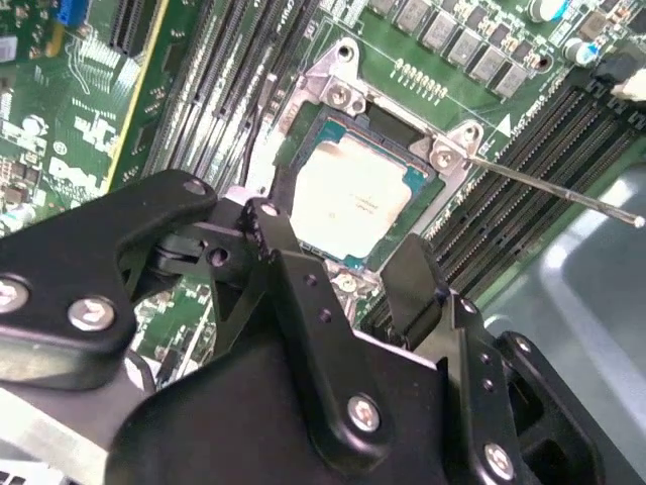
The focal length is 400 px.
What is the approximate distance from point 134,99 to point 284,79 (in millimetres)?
52

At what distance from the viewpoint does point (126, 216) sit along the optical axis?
81mm

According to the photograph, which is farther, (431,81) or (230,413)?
(431,81)

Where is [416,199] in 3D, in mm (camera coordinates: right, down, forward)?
(40, -17, 168)

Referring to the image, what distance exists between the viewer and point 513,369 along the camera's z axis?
0.340 feet

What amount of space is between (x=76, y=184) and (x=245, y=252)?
11.1 cm

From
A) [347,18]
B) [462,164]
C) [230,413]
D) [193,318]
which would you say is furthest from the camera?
[193,318]

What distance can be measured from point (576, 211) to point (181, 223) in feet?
0.530

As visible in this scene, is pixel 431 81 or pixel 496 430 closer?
pixel 496 430

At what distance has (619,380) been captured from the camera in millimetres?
129

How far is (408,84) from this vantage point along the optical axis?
145mm

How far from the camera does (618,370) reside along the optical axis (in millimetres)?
131

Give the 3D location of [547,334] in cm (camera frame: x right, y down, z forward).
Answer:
(9.2, 3.8, 16.1)

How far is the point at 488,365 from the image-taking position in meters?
0.090

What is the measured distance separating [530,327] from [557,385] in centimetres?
7.8

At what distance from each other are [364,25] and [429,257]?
0.269ft

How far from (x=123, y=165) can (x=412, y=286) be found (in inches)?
4.19

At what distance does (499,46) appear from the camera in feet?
0.450

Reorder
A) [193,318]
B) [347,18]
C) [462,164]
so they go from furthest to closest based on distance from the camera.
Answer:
[193,318]
[462,164]
[347,18]

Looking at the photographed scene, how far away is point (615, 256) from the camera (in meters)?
0.153

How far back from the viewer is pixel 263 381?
2.64 inches

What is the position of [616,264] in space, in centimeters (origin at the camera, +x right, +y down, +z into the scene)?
(11.3, 0.9, 15.1)

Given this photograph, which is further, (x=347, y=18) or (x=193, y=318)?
(x=193, y=318)
